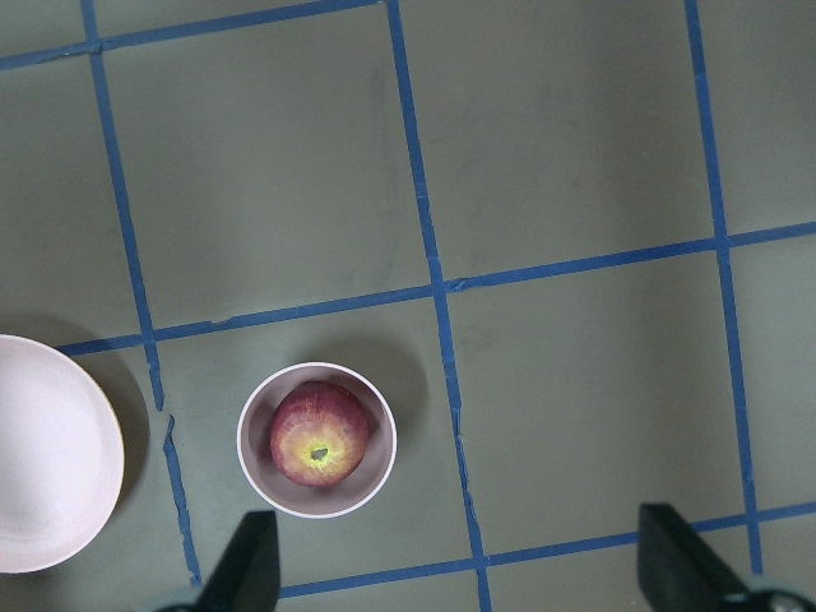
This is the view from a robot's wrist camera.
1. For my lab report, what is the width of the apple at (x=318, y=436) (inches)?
2.9 inches
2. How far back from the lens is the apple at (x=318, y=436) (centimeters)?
43.5 centimeters
